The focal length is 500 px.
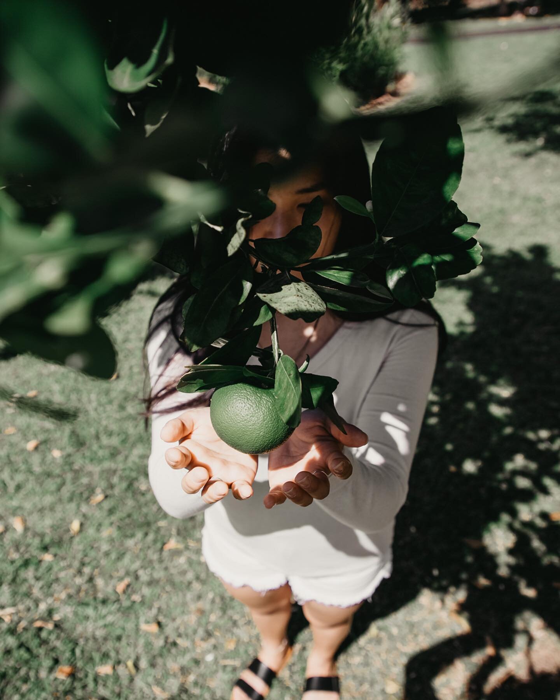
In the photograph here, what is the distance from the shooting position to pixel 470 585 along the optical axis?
3.65 m

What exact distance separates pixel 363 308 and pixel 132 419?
439 cm

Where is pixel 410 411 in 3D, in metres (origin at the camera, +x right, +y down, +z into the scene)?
(0.56, 0.26, 2.14)

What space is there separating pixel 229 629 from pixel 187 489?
2.67 m

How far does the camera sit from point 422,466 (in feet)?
14.4

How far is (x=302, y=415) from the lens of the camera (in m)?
1.66

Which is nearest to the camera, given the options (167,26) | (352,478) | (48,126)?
(48,126)

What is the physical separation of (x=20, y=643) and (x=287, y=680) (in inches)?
73.7

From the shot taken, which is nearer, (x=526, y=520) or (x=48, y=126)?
(x=48, y=126)

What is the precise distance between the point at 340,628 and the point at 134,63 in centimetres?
319

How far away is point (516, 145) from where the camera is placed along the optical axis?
956cm

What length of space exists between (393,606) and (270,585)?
1.43m

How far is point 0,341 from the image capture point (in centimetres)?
47

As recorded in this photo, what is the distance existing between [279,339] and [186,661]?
8.37 ft

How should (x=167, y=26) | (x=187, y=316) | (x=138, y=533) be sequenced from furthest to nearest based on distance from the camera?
(x=138, y=533) → (x=187, y=316) → (x=167, y=26)

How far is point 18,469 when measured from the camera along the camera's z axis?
15.2ft

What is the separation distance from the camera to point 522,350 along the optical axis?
538 centimetres

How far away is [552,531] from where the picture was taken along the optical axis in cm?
386

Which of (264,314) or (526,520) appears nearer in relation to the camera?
(264,314)

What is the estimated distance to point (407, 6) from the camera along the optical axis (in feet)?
1.51

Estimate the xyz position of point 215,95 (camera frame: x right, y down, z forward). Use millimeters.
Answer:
(-59, -234, 458)

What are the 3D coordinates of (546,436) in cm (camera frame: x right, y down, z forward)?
(241, 78, 450)
